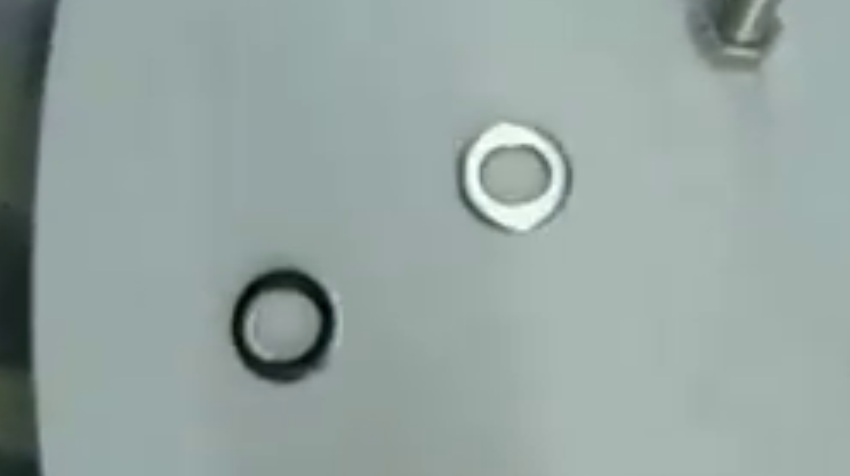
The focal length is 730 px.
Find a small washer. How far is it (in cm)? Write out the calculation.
Pixel: (282, 279)
Endpoints: (282, 268), (282, 381)
Size in pixels = 381 - 268 = 113 px
Actual size ≈ 3.4 cm
Depth = focal length · actual size / size in pixels = 730 · 3.4 / 113 = 22.0 cm
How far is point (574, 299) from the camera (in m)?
0.215
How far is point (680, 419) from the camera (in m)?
0.202
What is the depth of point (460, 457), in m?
0.199
